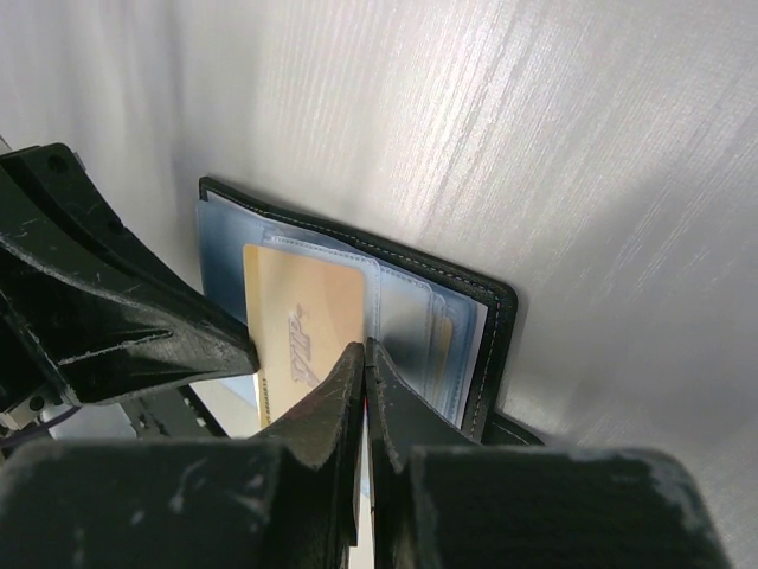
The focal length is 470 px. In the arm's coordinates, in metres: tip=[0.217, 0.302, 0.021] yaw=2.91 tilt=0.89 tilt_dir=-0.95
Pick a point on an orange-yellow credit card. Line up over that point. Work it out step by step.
Orange-yellow credit card: at (303, 301)
Going straight down, the gripper lands at: (391, 339)
Offset right in the image ≈ -0.032 m
Offset up in the image ≈ 0.009 m
Image right, in the arm's axes = (cos(yaw), sin(yaw)) = (cos(2.91), sin(2.91)) = (-0.973, 0.230)
Image up, in the arm's axes = (-sin(yaw), cos(yaw)) = (-0.230, -0.973)
Move = offset right × image right + offset up × image up = -0.032 × (-0.973, 0.230) + 0.009 × (-0.230, -0.973) = (0.029, -0.016) m
New position = tip + move = (0.217, 0.302) + (0.029, -0.016) = (0.246, 0.286) m
Distance to move = √(0.029² + (-0.016)²) = 0.033 m
Lined up before the move (within 0.02 m)? 0.033 ≥ 0.02, so no
